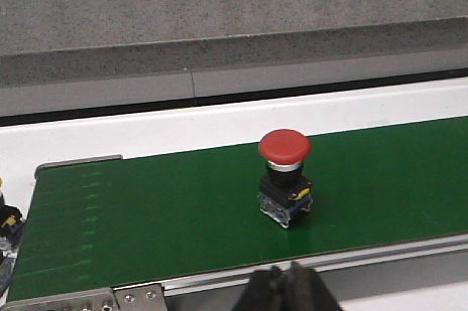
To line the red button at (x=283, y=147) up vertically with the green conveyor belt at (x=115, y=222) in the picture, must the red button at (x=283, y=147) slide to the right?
No.
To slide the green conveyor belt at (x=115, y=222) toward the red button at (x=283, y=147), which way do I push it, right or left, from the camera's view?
Right.
